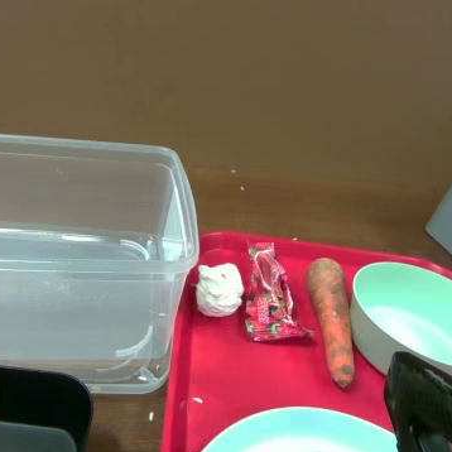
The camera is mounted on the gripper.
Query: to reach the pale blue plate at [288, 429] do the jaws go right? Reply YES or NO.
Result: YES.
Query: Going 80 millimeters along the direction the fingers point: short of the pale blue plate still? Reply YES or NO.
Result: YES.
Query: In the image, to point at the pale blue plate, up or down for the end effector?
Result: Needs to go down.
